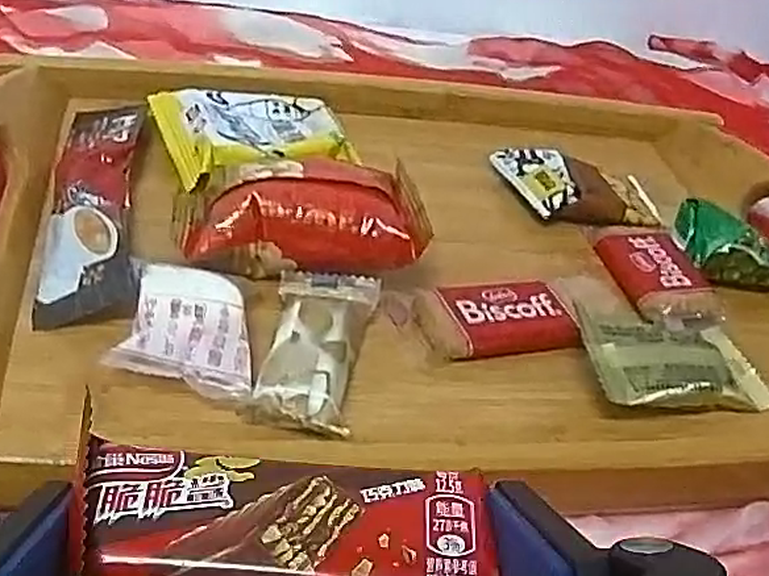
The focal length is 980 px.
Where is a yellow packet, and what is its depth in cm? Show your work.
Position in the image: (204, 125)
Edge pixels: (163, 142), (333, 115)
Span in the image = √((333 − 163)² + (142 − 115)²) = 172 px
Actual span ≈ 7.7 cm
Distance = focal length × actual span / span in the image = 980 × 7.7 / 172 = 43.9 cm
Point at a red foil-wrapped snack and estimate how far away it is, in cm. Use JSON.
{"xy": [182, 535], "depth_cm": 13.0}
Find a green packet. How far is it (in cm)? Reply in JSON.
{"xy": [724, 245], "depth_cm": 36.7}
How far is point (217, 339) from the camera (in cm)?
29.8
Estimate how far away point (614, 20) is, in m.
0.726
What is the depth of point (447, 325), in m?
0.328
